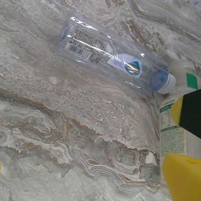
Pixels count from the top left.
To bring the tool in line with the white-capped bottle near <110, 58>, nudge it right.
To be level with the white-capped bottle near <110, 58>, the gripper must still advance 134 mm.
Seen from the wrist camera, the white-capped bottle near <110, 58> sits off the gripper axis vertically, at 31 mm up.
